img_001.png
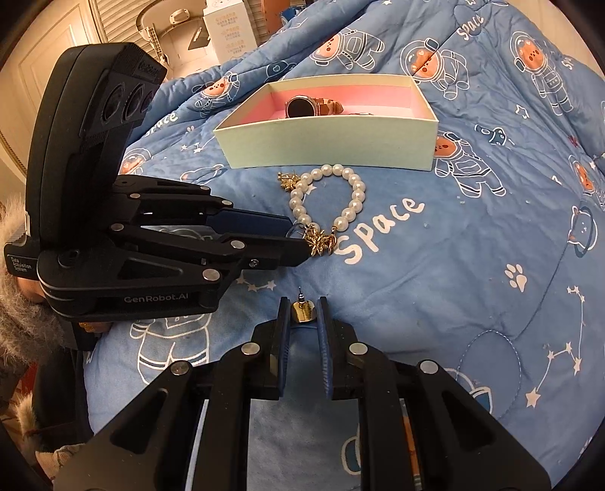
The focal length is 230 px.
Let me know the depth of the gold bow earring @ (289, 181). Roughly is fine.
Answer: About 0.19 m from the camera.
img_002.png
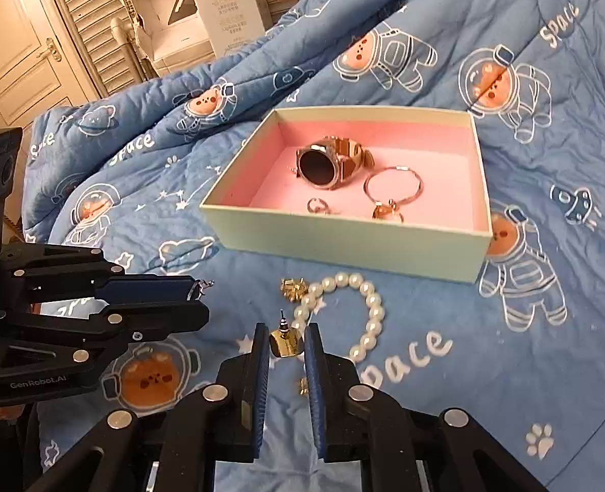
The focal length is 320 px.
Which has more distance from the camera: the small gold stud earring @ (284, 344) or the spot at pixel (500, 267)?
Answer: The spot at pixel (500, 267) is the farther one.
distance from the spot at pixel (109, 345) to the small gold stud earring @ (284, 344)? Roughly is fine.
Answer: The distance is about 0.08 m.
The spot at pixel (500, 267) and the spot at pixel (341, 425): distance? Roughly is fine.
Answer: Close to 0.17 m.
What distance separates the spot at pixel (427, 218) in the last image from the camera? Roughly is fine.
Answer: 0.23 m or so.
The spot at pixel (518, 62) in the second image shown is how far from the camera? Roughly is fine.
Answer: Its depth is about 0.21 m.
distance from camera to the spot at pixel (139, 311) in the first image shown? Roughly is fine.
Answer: Depth: 0.07 m.
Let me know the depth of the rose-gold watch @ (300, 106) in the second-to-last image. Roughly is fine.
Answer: Estimated at 0.23 m.
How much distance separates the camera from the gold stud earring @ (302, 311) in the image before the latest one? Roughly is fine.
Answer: That's 0.12 m.
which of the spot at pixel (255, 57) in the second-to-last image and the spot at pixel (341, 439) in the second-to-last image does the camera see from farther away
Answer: The spot at pixel (255, 57) in the second-to-last image is the farther one.
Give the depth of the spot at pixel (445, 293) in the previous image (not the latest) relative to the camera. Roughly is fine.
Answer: 0.11 m, roughly.
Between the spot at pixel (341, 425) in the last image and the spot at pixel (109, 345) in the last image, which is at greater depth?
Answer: The farther one is the spot at pixel (109, 345) in the last image.
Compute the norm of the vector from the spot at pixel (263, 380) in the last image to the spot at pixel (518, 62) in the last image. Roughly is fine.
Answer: Best guess: 0.34 m.
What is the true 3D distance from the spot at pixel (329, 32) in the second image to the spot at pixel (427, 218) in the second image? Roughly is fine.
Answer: Looks like 0.25 m.
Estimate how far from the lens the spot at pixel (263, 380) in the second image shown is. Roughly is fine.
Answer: It's 0.09 m away.
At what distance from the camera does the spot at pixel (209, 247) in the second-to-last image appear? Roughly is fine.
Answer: 0.10 m.
